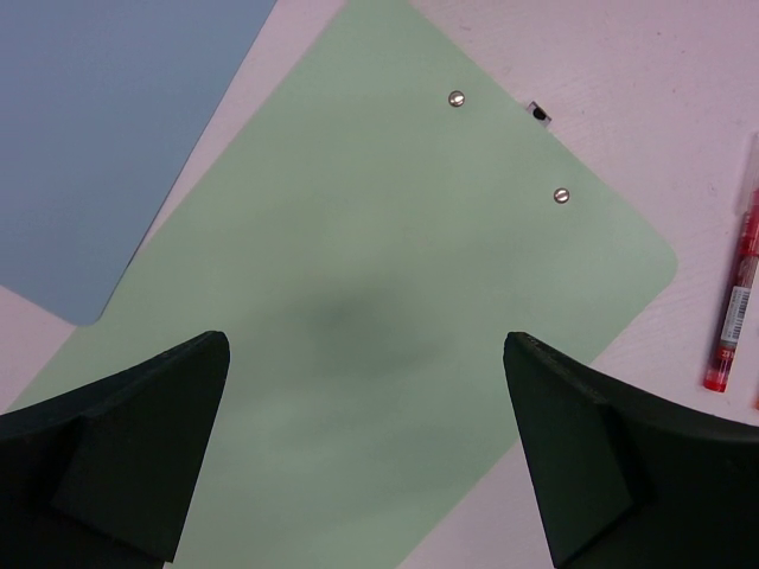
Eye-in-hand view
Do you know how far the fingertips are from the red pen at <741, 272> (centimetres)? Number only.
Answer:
22.2
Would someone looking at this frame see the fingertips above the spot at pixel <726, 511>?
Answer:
yes
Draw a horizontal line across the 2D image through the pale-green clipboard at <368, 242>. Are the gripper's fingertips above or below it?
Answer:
below
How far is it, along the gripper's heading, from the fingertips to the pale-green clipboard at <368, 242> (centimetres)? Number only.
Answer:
9.3
